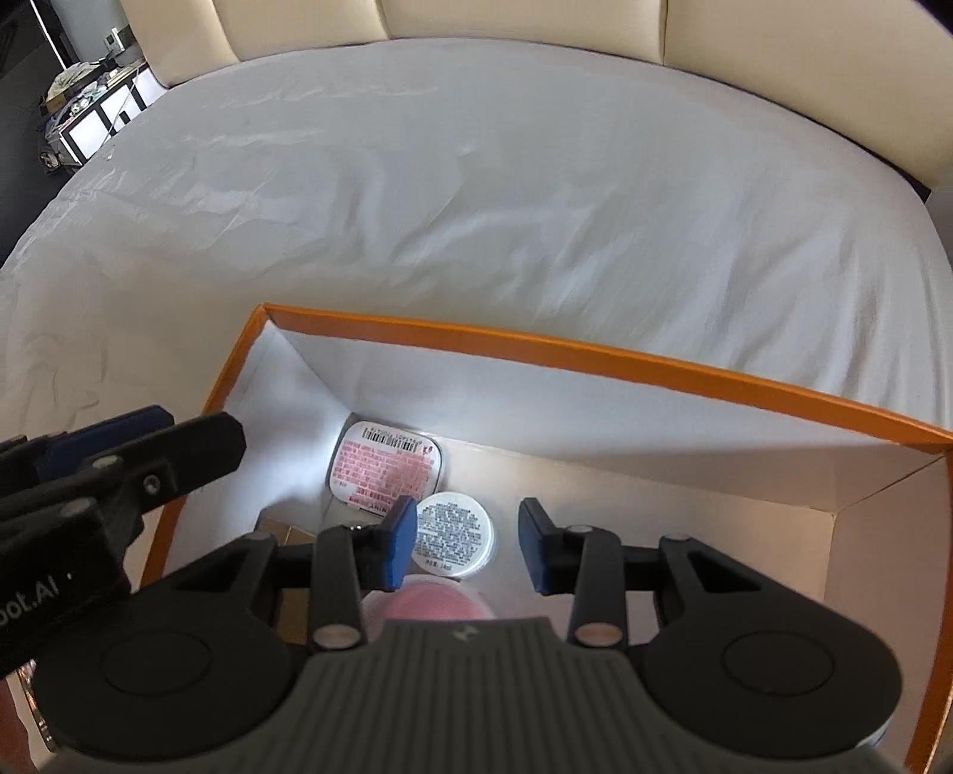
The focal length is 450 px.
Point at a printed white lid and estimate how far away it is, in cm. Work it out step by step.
Pixel: (382, 463)
Edge pixels: (371, 513), (399, 429)
Size in the image = sqrt((399 - 371)**2 + (513 - 429)**2) = 89 px
True size ~ 4.3 cm
Distance from the camera = focal length * true size / size in the image = 450 * 4.3 / 89 = 21.7 cm
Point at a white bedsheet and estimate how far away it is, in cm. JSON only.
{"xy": [521, 186], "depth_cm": 31.2}
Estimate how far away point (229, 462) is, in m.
0.132
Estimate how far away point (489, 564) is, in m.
0.188
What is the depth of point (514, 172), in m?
0.321
